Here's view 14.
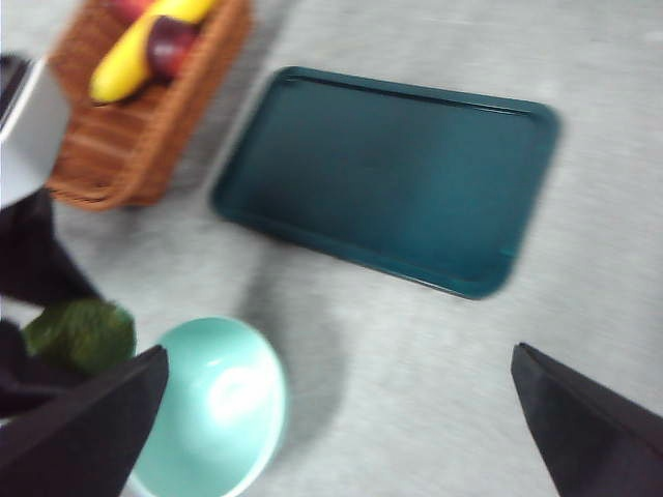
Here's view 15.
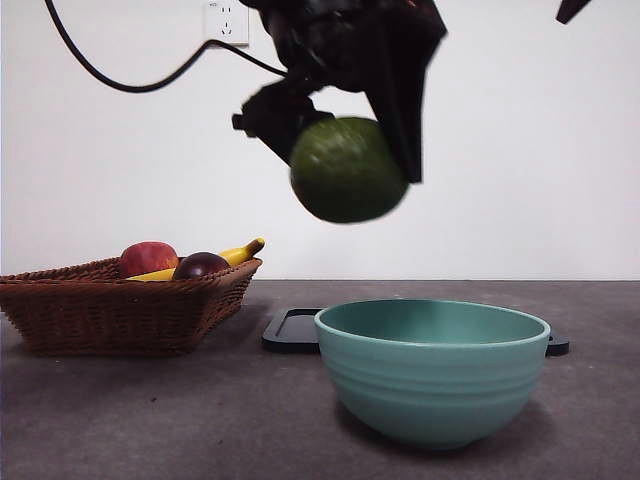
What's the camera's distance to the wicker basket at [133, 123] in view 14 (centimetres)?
I'd estimate 48.8 cm.

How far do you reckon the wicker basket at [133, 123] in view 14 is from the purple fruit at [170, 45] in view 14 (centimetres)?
Estimated: 10.2 cm.

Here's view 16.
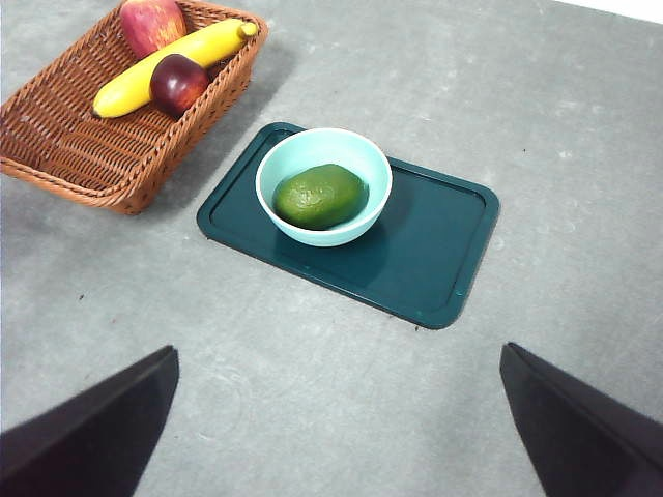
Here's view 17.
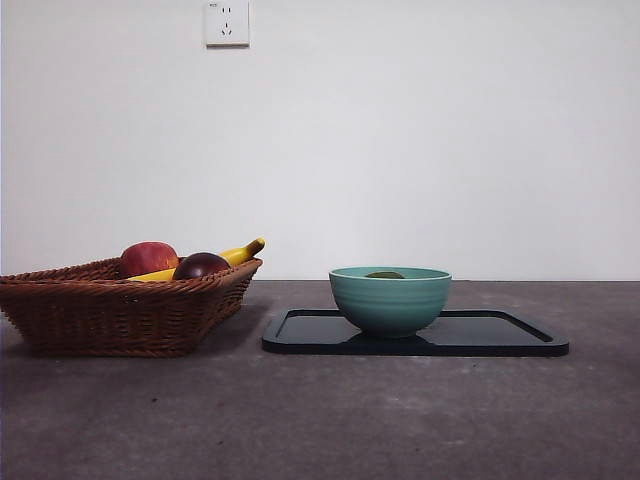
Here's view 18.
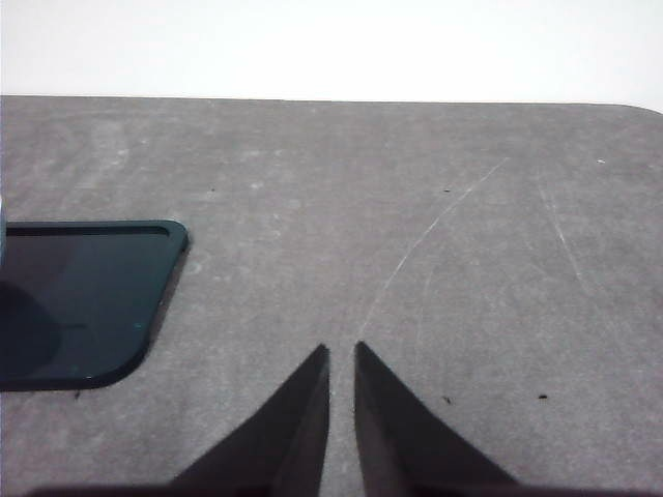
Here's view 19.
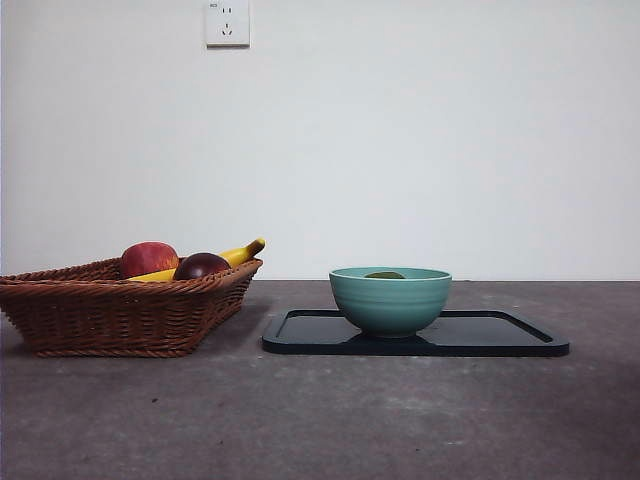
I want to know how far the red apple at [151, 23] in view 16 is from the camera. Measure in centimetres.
Looks like 52.9 cm.

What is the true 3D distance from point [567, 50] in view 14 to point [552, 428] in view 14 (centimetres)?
roughly 37.2 cm

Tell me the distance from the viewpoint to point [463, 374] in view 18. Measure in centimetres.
26.9 cm from the camera.

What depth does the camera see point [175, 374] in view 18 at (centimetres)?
I'd estimate 26.4 cm.

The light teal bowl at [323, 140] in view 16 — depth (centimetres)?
Around 44.7 cm.

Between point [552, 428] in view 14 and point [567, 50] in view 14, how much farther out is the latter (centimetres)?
My estimate is 28.1 cm.

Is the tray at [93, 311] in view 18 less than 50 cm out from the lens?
Yep

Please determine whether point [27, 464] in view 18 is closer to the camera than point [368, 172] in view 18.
Yep

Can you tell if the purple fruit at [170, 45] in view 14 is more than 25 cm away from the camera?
Yep

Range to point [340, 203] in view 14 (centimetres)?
Around 39.1 cm.

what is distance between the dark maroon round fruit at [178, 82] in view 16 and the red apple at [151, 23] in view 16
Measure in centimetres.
approx 10.6 cm

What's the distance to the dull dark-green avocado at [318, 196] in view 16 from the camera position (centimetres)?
Around 41.4 cm.

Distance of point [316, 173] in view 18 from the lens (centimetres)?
I'd estimate 49.0 cm.

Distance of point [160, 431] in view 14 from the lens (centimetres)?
Point [160, 431] in view 14 sits about 33.8 cm away.

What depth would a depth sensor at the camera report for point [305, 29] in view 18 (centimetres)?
Somewhere near 64.4 cm.

